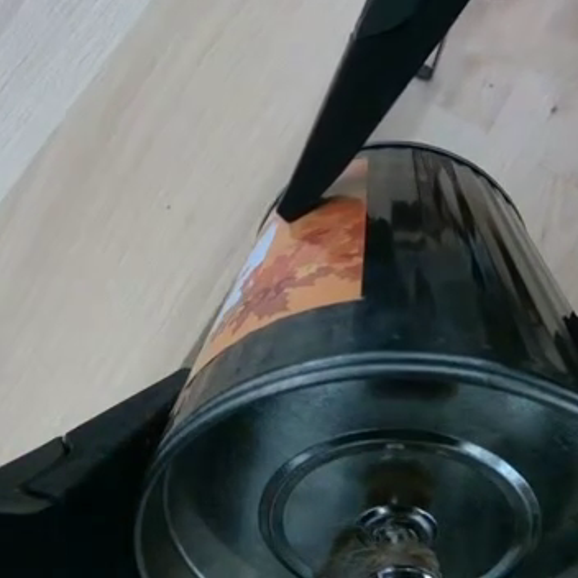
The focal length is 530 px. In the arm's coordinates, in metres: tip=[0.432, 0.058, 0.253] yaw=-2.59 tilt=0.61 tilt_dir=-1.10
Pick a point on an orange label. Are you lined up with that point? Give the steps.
Orange label: at (294, 271)
Spot straight below the gripper: (381, 384)
Error right in the image ~ -0.017 m
Error up in the image ~ 0.015 m
Image right, in the arm's axes = (cos(yaw), sin(yaw)) = (cos(-2.59), sin(-2.59)) = (-0.852, -0.524)
Image up, in the arm's axes = (-sin(yaw), cos(yaw)) = (0.524, -0.852)
Move = error right * image right + error up * image up = -0.017 * (-0.852, -0.524) + 0.015 * (0.524, -0.852) = (0.022, -0.004) m
New position = tip + move = (0.432, 0.058) + (0.022, -0.004) = (0.454, 0.054) m
Length of the move = sqrt(0.022**2 + (-0.004)**2) = 0.022 m
Lined up (within 0.02 m)? 0.022 >= 0.02, so no
